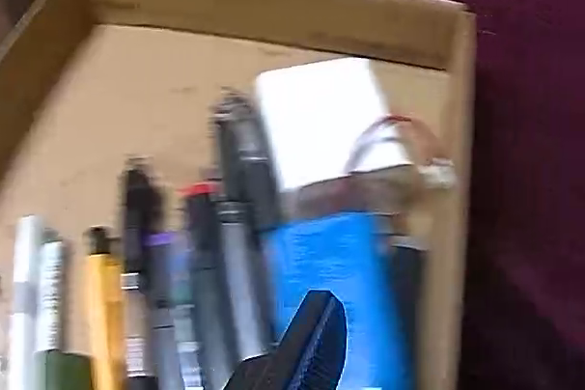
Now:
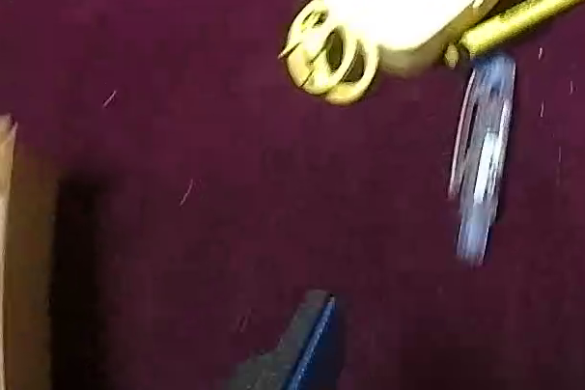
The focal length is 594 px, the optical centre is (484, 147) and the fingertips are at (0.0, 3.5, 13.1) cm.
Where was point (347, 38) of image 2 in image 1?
out of view
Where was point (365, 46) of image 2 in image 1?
out of view
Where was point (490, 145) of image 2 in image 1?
out of view
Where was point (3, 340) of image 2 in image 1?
[464, 149]
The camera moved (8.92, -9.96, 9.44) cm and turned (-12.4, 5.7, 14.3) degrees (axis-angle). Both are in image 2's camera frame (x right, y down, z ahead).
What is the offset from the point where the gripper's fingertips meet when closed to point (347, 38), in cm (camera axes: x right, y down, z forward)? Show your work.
In image 1: out of view, so can't triangulate
Estimated depth ≈ 19.5 cm
Right of the camera ≈ -4.6 cm
Down from the camera ≈ -3.7 cm
From the fingertips = (right, down, depth) − fingertips = (-4.6, -3.7, 19.5) − (0.0, 3.5, 13.1) = (-4.6, -7.2, 6.4) cm
Between the fingers? no
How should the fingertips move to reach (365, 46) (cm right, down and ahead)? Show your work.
In image 1: out of view, so can't triangulate
Estimated depth ≈ 18.8 cm
Right of the camera ≈ -3.9 cm
Down from the camera ≈ -3.3 cm
From the fingertips = (right, down, depth) − fingertips = (-3.9, -3.3, 18.8) − (0.0, 3.5, 13.1) = (-3.9, -6.8, 5.7) cm
Between the fingers? no
